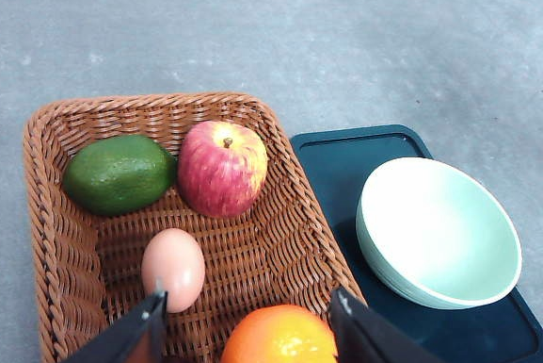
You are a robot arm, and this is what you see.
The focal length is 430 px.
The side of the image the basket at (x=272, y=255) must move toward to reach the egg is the left.
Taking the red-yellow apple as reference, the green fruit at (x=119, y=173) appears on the left side in the photo.
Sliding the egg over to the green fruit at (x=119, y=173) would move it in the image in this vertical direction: up.
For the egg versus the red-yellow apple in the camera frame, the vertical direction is down.
